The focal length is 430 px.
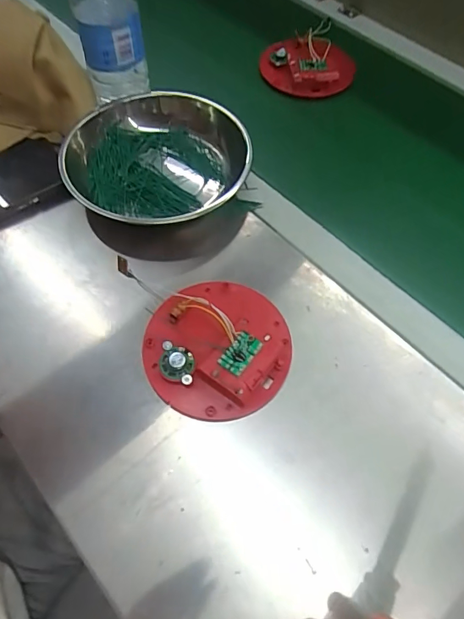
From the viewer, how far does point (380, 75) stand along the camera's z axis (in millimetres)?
532

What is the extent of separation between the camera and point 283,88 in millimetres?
551

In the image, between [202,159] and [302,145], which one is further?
[302,145]

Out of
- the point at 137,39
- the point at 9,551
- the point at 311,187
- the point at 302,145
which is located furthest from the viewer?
the point at 311,187

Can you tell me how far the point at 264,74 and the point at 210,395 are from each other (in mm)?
408

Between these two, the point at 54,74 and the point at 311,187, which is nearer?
the point at 54,74

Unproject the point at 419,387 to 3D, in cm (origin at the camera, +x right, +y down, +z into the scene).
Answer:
(15.6, 6.5, 36.0)

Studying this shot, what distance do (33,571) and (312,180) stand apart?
66.5 cm

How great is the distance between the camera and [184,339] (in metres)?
0.36

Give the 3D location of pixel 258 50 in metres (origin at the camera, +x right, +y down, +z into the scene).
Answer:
(0.036, -0.354, 0.594)

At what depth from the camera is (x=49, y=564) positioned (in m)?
0.44

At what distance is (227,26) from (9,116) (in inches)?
10.14

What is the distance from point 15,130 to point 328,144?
1.396 ft

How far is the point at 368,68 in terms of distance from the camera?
0.52 m

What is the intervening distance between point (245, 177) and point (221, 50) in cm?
26.5

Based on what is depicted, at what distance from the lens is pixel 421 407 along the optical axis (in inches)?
13.97

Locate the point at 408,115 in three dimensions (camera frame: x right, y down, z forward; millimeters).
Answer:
(243, -267, 597)

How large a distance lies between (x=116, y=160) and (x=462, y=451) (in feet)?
1.39

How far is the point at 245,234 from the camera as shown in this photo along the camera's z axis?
44.5 cm

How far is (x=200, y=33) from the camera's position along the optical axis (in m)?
0.54

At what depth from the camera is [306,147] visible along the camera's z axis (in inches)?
26.04

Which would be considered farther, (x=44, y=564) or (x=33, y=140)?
(x=33, y=140)

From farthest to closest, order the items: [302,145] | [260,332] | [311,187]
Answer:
1. [311,187]
2. [302,145]
3. [260,332]
